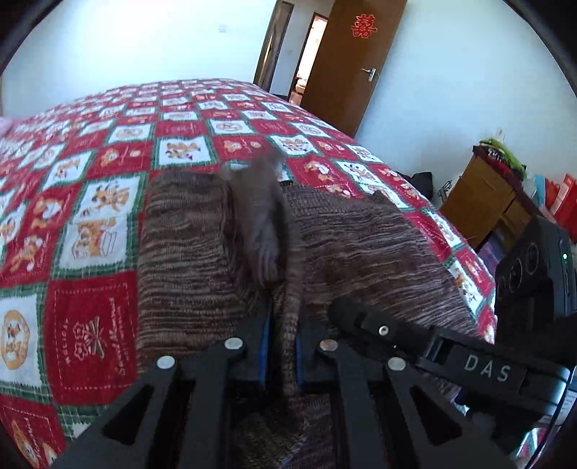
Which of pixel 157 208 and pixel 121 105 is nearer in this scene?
pixel 157 208

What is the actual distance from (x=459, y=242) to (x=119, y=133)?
63.4 centimetres

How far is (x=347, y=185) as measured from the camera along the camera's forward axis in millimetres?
306

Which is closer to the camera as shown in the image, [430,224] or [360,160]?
[430,224]

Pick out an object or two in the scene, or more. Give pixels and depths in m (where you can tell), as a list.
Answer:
- wooden cabinet (483,202)
- brown wooden door (346,69): 1.683 m

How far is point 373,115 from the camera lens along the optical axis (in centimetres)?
175.8

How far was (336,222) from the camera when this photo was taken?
213 millimetres

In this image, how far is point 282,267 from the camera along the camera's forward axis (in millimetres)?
129

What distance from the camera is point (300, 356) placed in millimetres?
76

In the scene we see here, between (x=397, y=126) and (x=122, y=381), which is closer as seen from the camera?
(x=122, y=381)

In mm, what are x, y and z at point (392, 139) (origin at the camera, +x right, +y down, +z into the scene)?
(1019, -991, 1690)

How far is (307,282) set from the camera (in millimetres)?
157

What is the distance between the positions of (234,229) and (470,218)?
1.304 meters

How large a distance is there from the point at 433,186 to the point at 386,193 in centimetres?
164.5

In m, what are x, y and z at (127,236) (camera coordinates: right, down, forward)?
(-0.136, -0.009, 0.161)

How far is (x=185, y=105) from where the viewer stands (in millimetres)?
441

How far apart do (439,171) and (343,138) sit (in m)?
1.488

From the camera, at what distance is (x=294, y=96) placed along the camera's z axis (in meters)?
3.496
